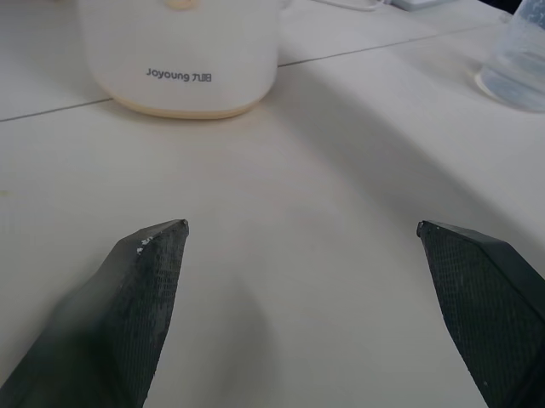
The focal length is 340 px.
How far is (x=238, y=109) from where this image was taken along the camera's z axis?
0.234 meters

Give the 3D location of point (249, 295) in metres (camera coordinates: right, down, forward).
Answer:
(-0.010, 0.038, 0.142)

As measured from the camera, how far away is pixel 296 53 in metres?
0.330

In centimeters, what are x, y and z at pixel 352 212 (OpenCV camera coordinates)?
(4.5, 0.3, 19.2)

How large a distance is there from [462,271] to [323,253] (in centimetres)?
8.9

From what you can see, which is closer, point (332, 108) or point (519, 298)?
point (519, 298)

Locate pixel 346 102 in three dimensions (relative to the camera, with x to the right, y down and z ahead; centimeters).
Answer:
(6.1, -8.8, 28.0)

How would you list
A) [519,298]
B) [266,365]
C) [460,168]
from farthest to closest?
[460,168], [266,365], [519,298]

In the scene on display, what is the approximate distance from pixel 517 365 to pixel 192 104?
0.692 ft

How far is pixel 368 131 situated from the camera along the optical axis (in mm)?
255

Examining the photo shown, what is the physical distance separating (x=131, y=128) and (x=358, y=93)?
0.192 meters

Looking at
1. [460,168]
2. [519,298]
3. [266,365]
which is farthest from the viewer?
[460,168]

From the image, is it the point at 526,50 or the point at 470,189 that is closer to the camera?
the point at 470,189

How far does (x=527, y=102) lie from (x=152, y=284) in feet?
1.339

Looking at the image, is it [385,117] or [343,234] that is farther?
[385,117]

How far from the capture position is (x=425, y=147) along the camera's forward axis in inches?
10.01

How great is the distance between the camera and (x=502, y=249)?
72mm

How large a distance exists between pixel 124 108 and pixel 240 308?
0.164 m

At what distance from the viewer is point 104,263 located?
0.228 feet

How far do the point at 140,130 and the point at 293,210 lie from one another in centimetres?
11.0

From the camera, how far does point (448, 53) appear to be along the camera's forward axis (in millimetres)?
415

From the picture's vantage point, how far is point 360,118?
0.876ft

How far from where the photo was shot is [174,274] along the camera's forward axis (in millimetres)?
91
